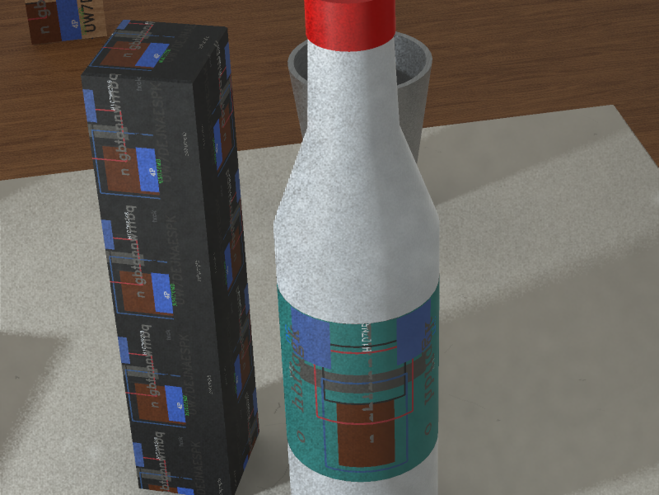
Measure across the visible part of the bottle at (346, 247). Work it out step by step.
Real size ≈ 5.8 cm
Edges: (274, 247), (438, 247)
Size in pixels = 438 - 274 = 164 px
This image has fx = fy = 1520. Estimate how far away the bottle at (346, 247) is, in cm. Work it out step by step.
Distance from the camera = focal length * real size / size in pixels = 1520 * 5.8 / 164 = 53.8 cm
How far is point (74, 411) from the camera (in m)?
0.68
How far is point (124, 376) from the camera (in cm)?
60.3
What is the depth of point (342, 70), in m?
0.50
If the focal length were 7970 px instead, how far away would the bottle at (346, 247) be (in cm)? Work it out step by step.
Distance from the camera = focal length * real size / size in pixels = 7970 * 5.8 / 164 = 281.9 cm
